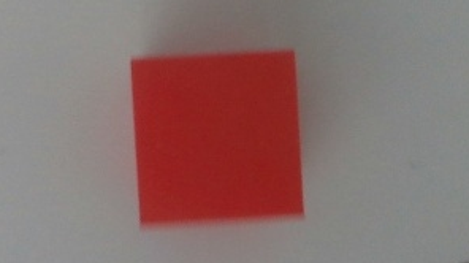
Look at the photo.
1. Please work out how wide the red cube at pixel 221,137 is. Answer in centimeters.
About 4.8cm
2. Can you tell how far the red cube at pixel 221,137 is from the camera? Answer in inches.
About 8.1in
